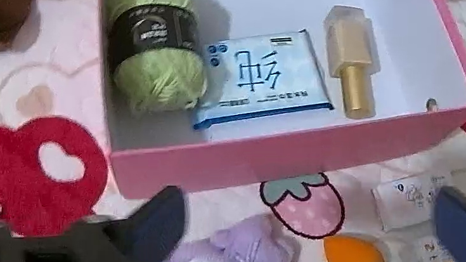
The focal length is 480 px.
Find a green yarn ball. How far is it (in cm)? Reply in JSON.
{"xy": [156, 45], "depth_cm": 34.2}
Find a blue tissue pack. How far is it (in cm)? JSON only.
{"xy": [262, 78], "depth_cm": 42.0}
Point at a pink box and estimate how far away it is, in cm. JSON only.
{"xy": [288, 160], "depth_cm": 35.1}
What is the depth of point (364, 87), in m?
0.437
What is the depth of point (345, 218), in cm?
39.2
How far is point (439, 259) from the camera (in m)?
0.362
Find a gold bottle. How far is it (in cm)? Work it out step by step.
Location: (352, 59)
Edges: (328, 64), (373, 60)
Apparent size = sqrt((373 - 328)^2 + (64 - 60)^2) = 45 px
True size: about 4.3 cm
Distance = focal length * true size / apparent size = 480 * 4.3 / 45 = 45.9 cm
